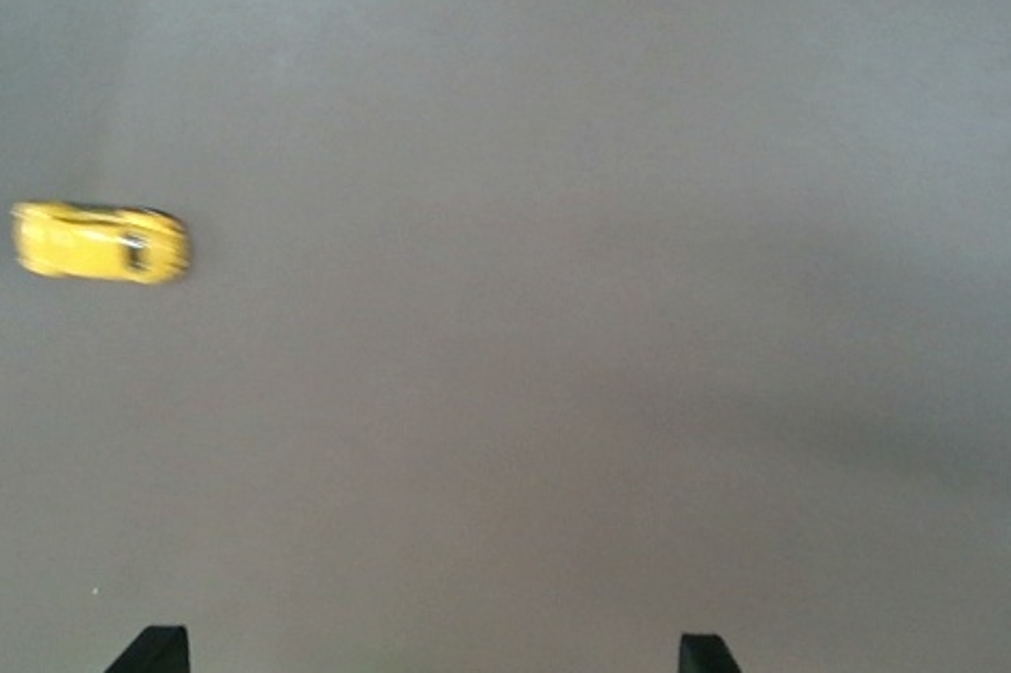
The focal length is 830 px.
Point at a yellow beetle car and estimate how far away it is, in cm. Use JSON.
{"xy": [103, 242], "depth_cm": 55.5}
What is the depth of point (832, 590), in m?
0.61
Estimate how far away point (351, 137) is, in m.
0.53
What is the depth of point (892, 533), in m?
0.59
